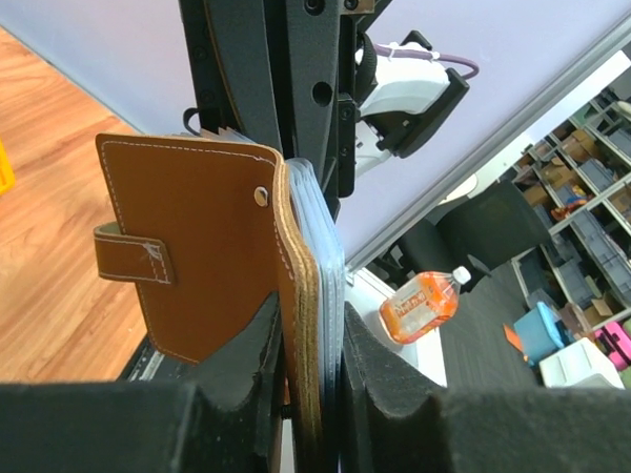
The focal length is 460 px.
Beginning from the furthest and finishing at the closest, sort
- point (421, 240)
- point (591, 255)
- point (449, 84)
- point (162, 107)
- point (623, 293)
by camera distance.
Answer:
point (591, 255), point (623, 293), point (421, 240), point (162, 107), point (449, 84)

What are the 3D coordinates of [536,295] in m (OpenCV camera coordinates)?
(2.269, 0.610, 4.621)

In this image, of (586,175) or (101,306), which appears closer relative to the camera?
(101,306)

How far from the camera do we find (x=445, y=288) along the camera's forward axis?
0.880 m

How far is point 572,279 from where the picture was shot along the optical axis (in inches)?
180.11

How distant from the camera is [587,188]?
513.8 centimetres

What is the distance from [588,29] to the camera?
72.0 cm

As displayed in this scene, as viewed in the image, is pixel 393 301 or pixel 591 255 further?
pixel 591 255

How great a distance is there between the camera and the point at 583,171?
206.11 inches

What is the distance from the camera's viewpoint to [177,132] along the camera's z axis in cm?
90.3

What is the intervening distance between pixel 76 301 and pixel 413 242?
2158 mm

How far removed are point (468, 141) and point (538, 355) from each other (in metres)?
3.470

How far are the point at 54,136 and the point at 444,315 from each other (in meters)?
0.742

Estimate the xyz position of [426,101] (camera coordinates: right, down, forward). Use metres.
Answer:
(0.120, -0.146, 0.491)

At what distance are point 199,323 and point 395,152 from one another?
43.4 cm

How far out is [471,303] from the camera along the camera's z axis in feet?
12.364

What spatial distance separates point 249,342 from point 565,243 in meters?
5.628

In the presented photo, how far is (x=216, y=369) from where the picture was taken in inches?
3.36

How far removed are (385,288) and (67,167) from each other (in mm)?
711

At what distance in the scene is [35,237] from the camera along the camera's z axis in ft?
1.815

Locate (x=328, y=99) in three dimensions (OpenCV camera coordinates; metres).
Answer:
(0.005, -0.053, 0.176)

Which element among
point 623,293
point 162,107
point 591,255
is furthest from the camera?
point 591,255

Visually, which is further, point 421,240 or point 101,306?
point 421,240
